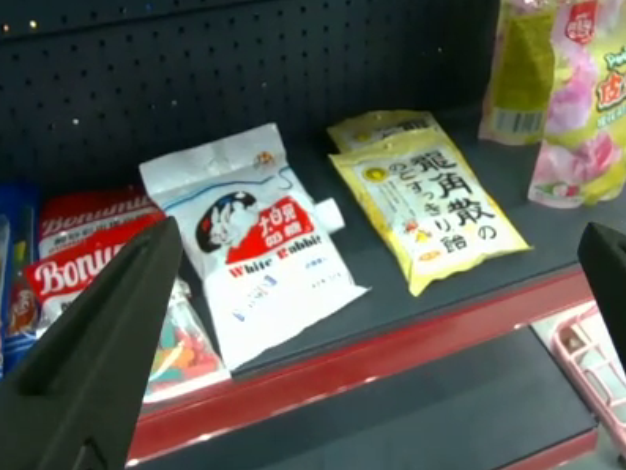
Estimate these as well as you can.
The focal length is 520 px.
(1) depth from camera for the spot at <349, 336>
Give it in centimetres. Number only.
Solution: 43.4
(2) Which is nearest the camera out of the spot at <163, 49> and the spot at <461, 357>?
Solution: spot at <163, 49>
(3) Tell me the distance between the camera and the spot at <70, 123>. Give it in centimetres. Number only.
Solution: 52.5
